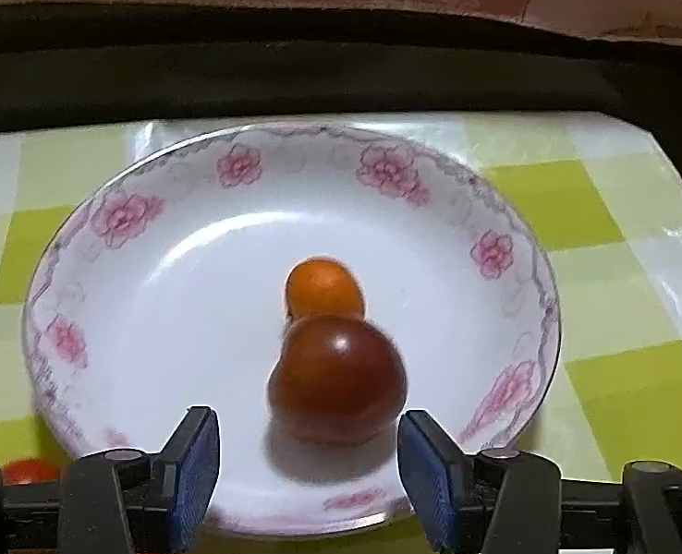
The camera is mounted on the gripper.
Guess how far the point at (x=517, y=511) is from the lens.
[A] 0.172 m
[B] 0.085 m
B
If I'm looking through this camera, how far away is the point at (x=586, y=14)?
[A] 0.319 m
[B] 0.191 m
A
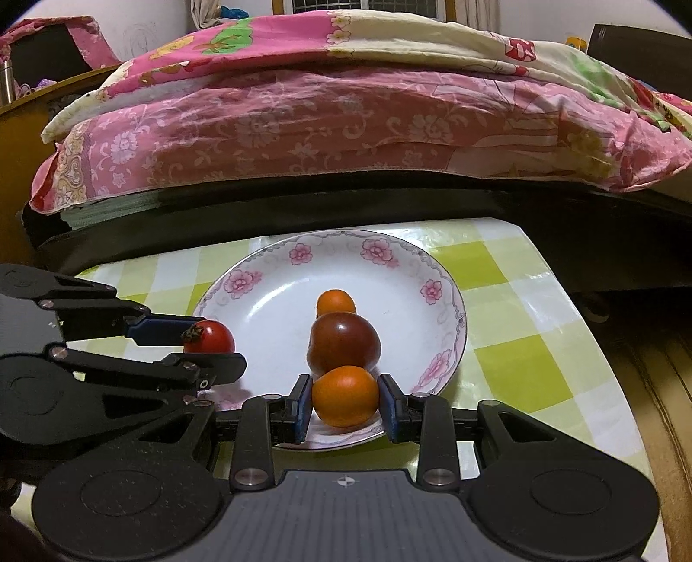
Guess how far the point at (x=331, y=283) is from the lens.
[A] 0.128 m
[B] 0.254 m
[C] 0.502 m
B
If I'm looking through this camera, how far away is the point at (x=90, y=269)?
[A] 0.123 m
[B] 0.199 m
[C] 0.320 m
C
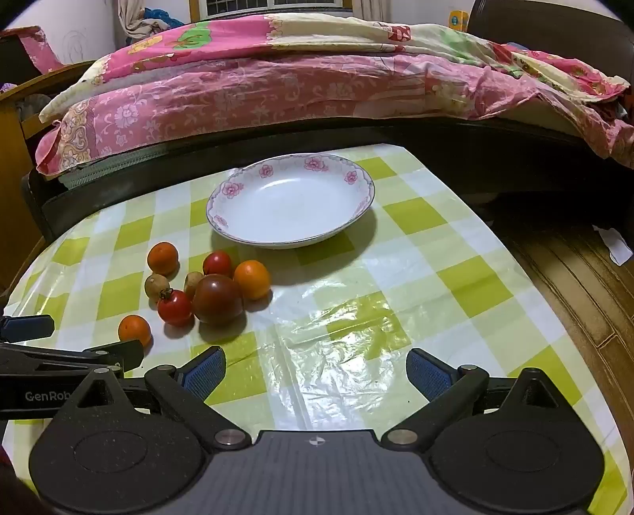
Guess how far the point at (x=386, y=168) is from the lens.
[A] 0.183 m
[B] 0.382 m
B
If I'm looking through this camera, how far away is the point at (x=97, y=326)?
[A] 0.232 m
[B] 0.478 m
A
